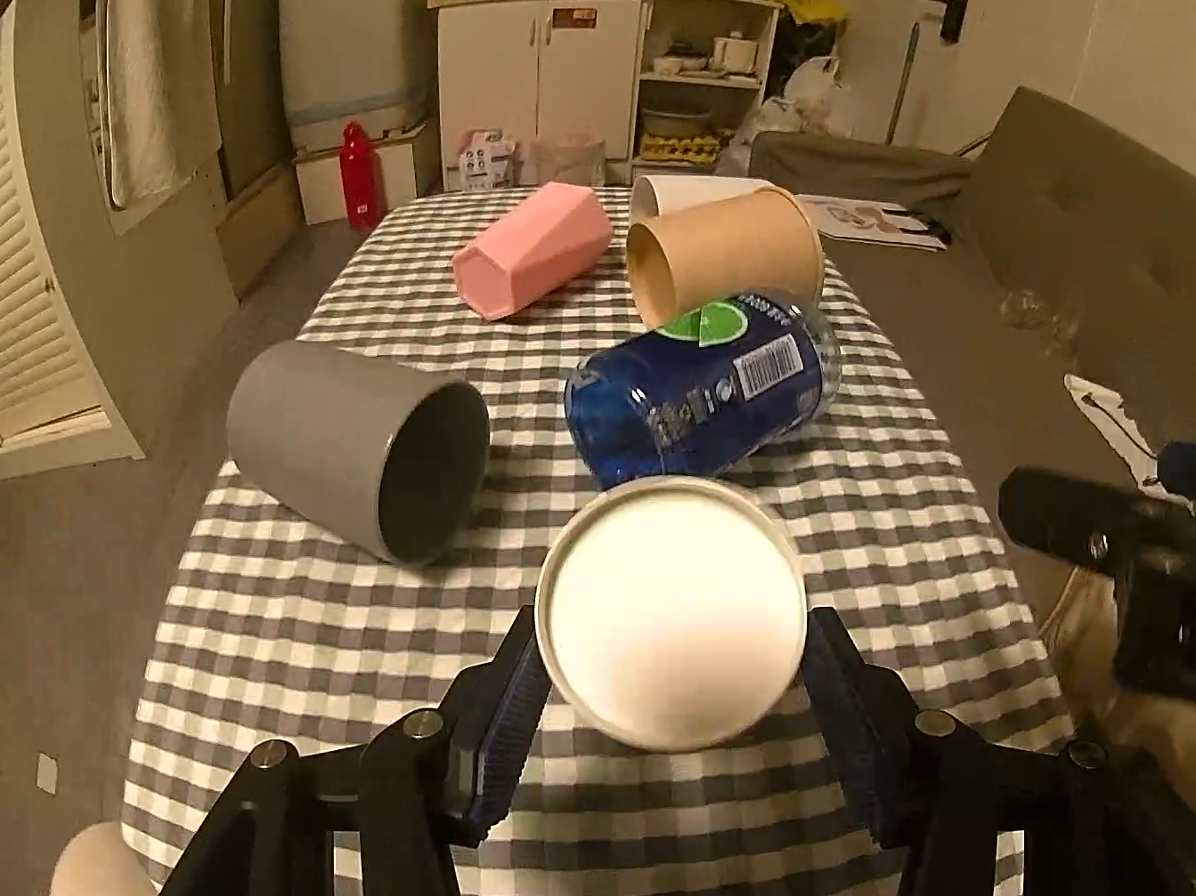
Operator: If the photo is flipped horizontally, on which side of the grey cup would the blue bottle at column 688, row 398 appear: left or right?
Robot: left
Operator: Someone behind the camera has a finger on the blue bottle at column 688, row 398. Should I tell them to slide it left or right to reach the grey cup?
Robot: left
